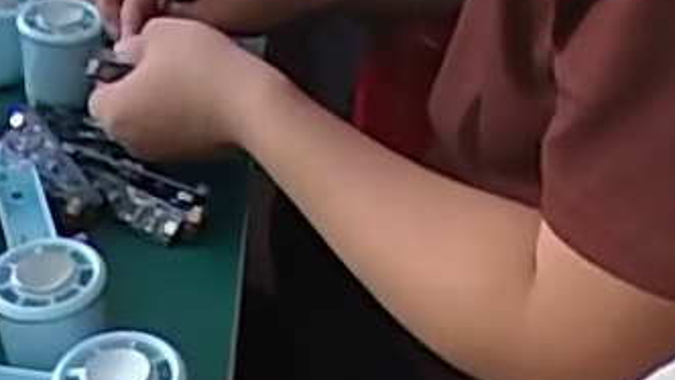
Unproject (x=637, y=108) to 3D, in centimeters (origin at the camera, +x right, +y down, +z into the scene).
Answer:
(10.6, -2.9, 42.6)

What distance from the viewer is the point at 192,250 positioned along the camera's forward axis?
0.66 metres

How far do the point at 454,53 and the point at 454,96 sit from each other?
1.14 inches

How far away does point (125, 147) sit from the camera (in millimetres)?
692

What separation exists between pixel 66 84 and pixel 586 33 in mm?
410

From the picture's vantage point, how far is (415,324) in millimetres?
557

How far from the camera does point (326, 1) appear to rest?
0.86 metres

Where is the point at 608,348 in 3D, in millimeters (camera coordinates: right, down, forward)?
(107, 63, 474)

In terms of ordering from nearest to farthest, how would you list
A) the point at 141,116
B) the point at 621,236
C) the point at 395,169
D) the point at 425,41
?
the point at 621,236
the point at 395,169
the point at 141,116
the point at 425,41

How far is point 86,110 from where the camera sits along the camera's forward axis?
74.4 cm

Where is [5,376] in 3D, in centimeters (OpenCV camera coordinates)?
(-15.1, 8.5, 52.3)

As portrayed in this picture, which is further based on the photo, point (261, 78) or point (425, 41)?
point (425, 41)

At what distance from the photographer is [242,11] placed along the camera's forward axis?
84.9 centimetres

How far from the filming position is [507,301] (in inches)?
20.19

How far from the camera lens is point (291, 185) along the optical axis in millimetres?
613

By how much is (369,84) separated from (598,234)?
1.872 ft

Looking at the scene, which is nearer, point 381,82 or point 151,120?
point 151,120

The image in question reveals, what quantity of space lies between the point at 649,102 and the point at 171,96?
0.29m

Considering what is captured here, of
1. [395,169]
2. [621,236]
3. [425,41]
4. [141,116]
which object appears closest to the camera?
[621,236]

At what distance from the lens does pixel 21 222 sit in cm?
64.3

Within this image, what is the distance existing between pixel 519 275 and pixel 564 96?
9.6 cm

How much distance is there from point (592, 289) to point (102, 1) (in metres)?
0.42

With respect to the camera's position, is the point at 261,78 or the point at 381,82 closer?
the point at 261,78
